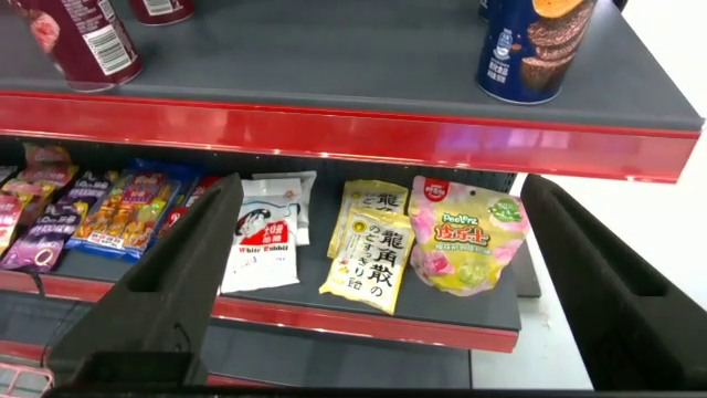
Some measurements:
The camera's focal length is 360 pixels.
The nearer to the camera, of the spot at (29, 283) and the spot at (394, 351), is the spot at (29, 283).
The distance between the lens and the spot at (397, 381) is 921 mm.
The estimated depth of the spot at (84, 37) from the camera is 276 mm.
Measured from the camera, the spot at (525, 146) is 278 mm away.
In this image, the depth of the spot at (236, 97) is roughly 292 mm.
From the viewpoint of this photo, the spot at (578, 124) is 267 mm away.
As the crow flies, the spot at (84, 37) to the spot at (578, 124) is 377 mm.
